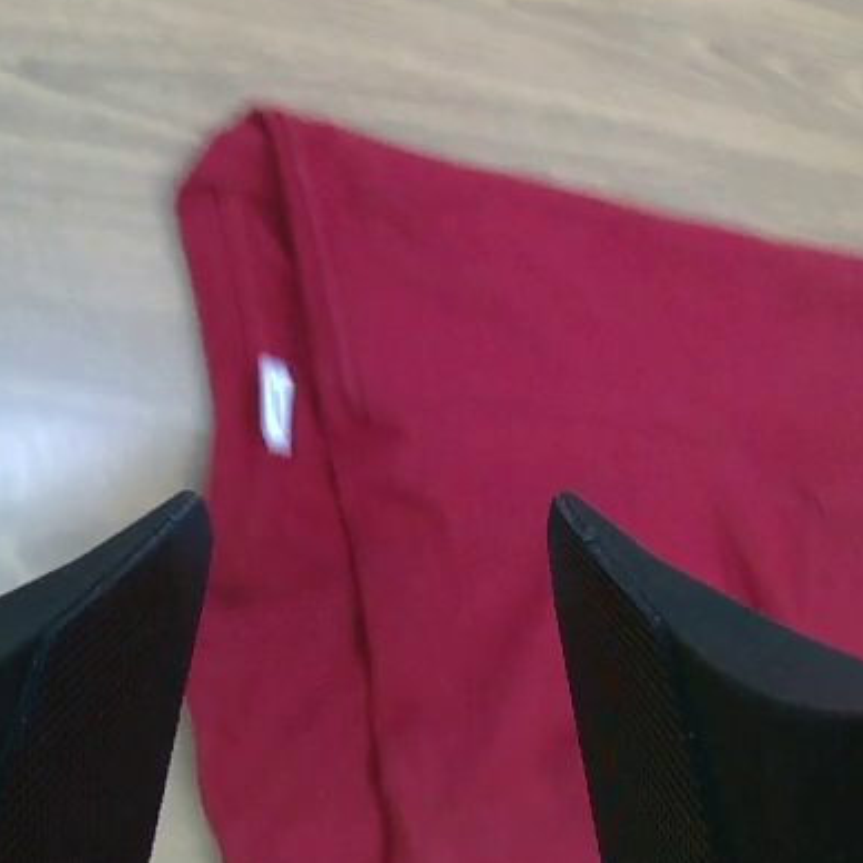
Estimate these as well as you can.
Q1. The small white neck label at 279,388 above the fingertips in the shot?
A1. Yes.

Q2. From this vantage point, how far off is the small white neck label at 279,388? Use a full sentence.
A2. The depth of the small white neck label at 279,388 is 31.1 cm.

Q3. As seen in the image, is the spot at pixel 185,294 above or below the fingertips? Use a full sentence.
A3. The spot at pixel 185,294 appears above the fingertips in the image.

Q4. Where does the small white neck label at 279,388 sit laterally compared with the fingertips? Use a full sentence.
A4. To line the gripper up with the small white neck label at 279,388, it needs to move 4.0 cm left.

